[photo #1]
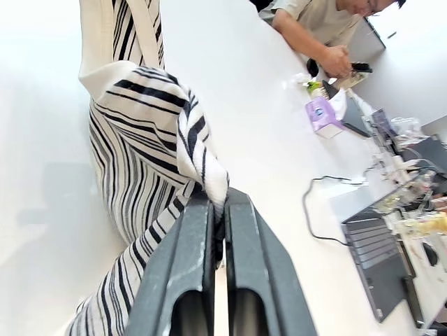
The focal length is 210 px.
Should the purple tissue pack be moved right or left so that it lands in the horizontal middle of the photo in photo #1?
left
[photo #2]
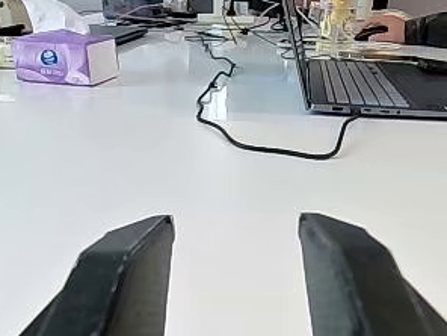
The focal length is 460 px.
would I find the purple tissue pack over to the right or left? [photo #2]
left
